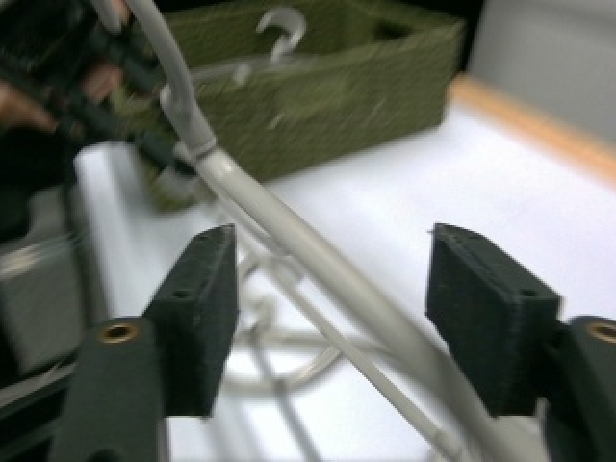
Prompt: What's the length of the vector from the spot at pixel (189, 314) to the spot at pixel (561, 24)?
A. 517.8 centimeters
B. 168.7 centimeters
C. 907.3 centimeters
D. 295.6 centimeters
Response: B.

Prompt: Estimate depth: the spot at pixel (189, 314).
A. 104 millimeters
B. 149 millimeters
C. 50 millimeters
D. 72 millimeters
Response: D.

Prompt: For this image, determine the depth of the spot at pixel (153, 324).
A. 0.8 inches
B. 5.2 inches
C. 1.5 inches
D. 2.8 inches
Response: D.

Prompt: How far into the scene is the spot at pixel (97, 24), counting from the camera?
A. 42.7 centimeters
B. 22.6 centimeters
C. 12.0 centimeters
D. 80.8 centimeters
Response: B.

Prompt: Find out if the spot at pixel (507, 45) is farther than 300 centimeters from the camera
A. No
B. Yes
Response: A.

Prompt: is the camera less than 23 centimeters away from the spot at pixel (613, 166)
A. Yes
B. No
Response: B.

